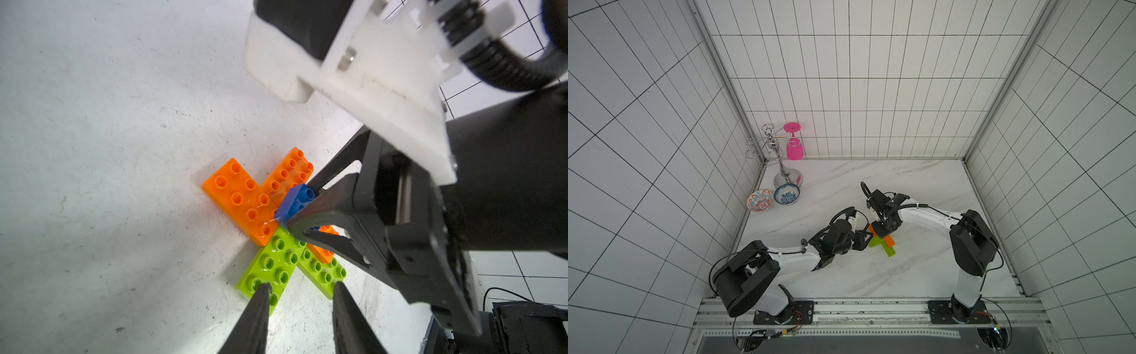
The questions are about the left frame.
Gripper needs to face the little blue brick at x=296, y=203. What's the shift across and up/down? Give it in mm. 5 millimeters right; 3 millimeters up.
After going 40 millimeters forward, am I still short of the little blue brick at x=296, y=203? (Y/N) Y.
